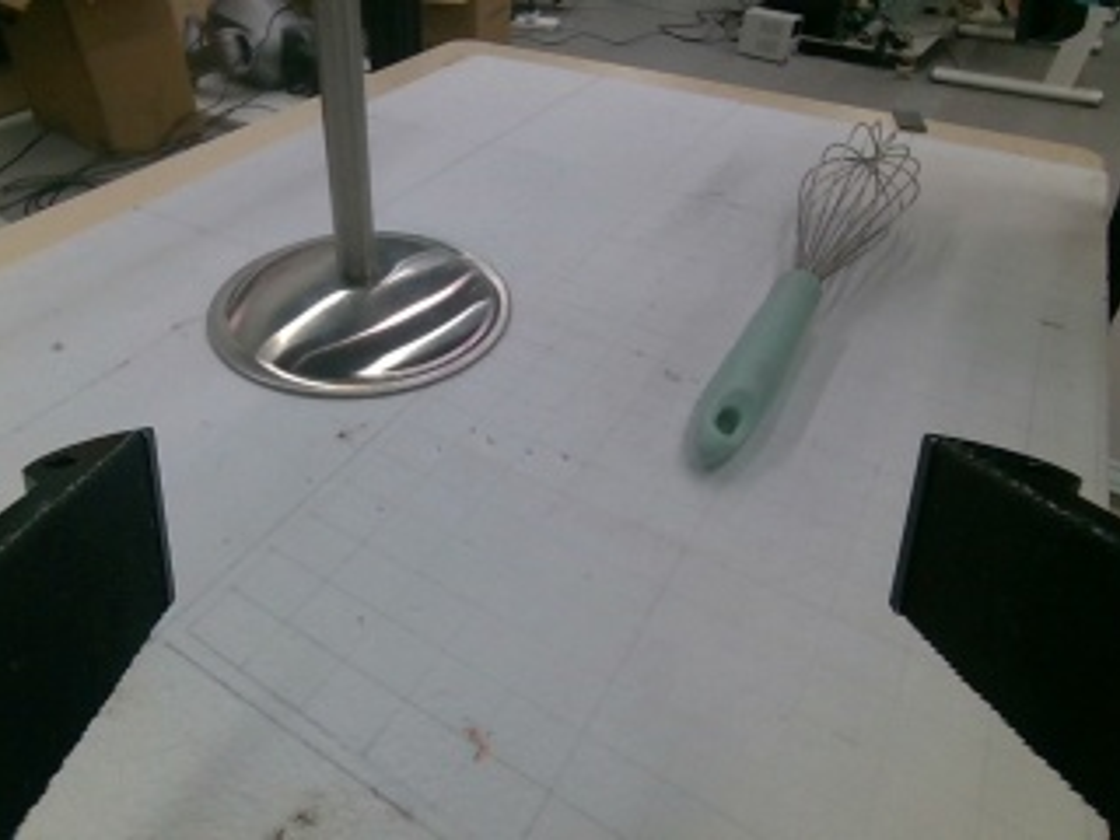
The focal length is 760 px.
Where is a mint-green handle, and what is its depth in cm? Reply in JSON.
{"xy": [740, 390], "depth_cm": 29.5}
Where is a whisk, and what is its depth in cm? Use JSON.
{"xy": [859, 187], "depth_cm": 49.1}
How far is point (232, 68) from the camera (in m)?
2.270
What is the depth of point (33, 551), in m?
0.065
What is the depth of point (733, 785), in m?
0.201
